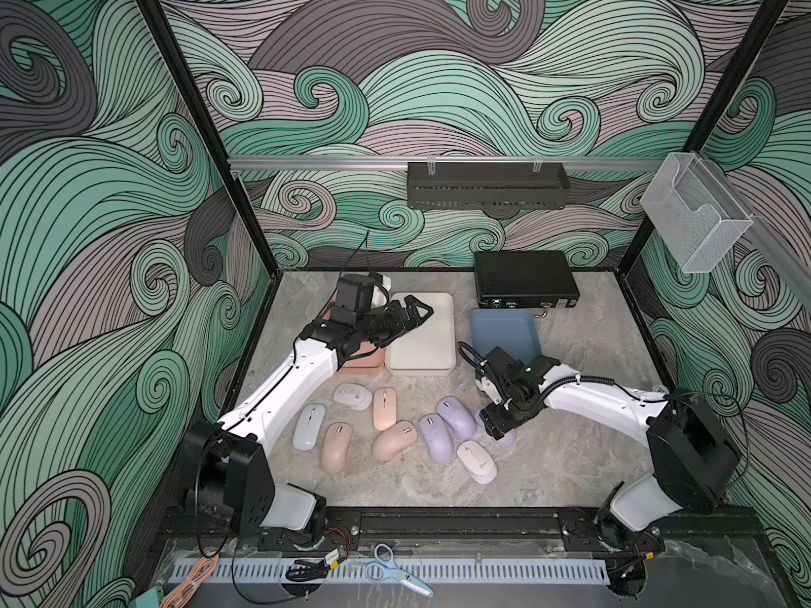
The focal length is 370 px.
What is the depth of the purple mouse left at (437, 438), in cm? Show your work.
Physical size ≈ 11.4 cm
Endpoints: (429, 413), (445, 462)
Apparent size = sqrt((445 - 429)^2 + (462 - 413)^2) = 52 px
Depth = focal length * physical size / apparent size = 370 * 11.4 / 52 = 81.1 cm
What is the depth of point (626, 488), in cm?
63.1
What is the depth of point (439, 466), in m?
0.84
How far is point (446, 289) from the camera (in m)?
1.19
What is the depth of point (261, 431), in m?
0.44
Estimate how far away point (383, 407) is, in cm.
90.7
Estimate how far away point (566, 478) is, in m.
0.82
